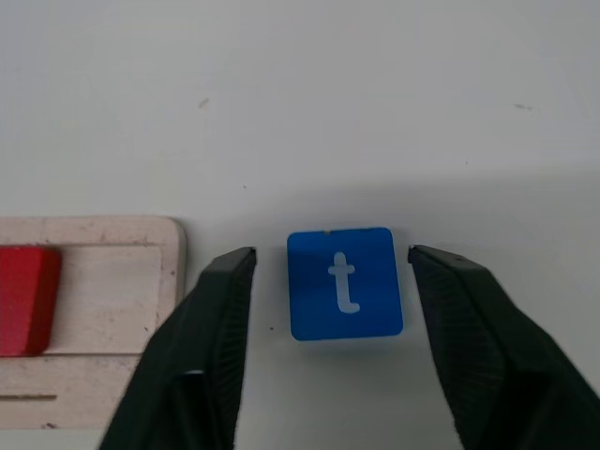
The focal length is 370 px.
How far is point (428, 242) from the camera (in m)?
0.12
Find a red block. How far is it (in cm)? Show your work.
Location: (30, 269)
Edge pixels: (30, 247), (30, 355)
Size in pixels = 355 - 247 = 108 px
Actual size: about 3.2 cm
Distance = focal length * actual size / size in pixels = 370 * 3.2 / 108 = 11.0 cm
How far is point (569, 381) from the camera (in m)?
0.06
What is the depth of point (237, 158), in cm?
13.0
